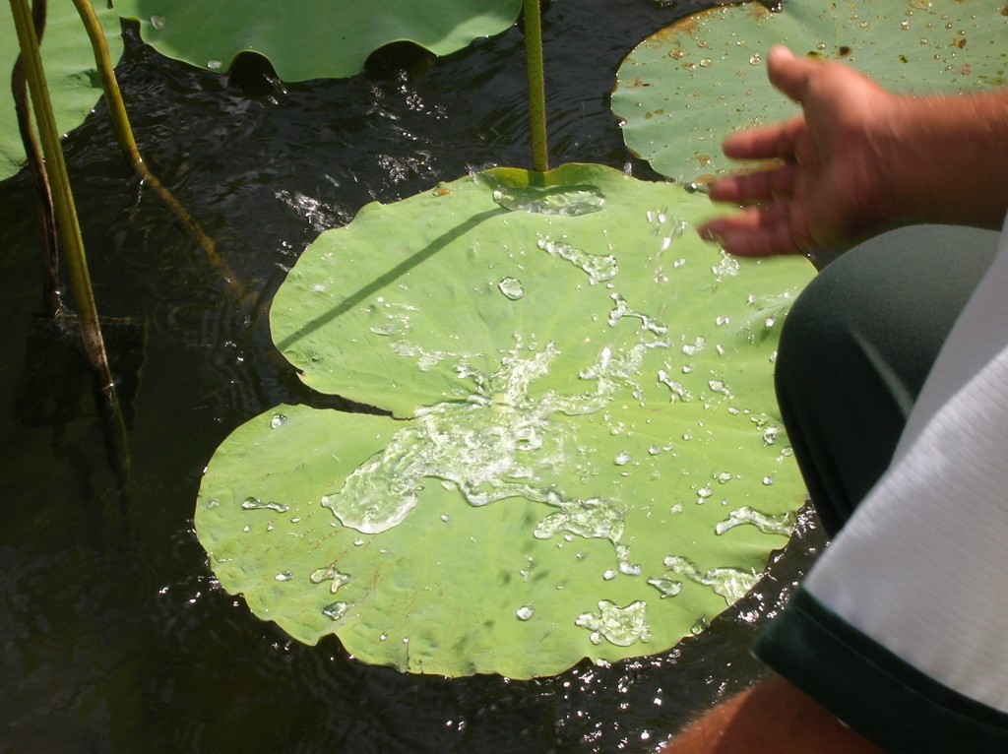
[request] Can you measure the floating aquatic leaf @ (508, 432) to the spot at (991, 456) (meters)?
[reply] approx. 0.550 meters
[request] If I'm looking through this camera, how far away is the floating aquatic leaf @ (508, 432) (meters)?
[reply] approx. 1.122 meters
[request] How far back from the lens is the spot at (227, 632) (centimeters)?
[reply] approx. 116.7 centimeters
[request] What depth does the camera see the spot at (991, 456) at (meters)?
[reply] approx. 0.607 meters
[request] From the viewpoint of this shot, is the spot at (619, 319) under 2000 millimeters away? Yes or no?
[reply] yes
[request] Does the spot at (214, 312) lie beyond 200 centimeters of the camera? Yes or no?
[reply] no
